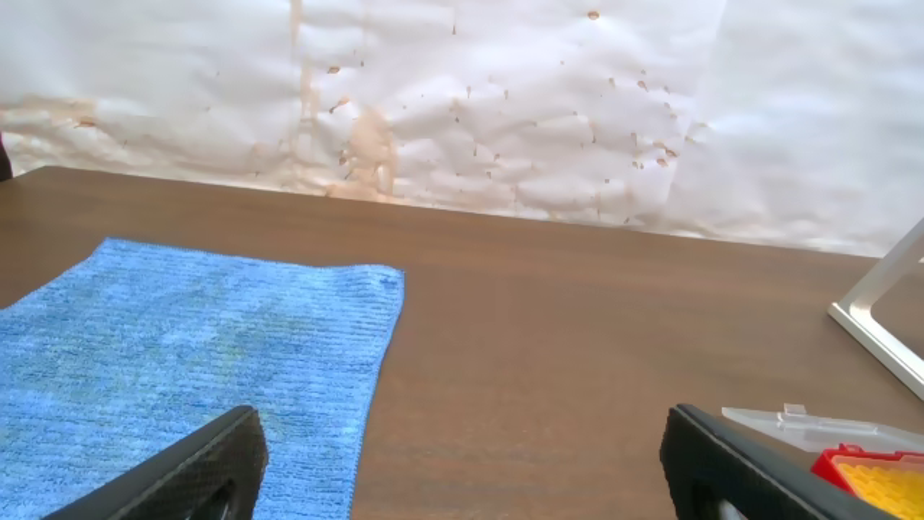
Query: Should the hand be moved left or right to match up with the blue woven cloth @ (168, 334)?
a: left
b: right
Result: a
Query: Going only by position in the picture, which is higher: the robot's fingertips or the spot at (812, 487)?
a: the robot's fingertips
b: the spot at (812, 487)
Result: a
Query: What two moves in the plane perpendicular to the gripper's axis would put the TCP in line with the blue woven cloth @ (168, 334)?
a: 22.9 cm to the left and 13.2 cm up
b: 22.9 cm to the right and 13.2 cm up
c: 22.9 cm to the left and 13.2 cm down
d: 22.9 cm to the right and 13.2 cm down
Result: c
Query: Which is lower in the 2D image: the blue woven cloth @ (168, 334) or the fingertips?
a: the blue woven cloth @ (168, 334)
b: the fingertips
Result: b
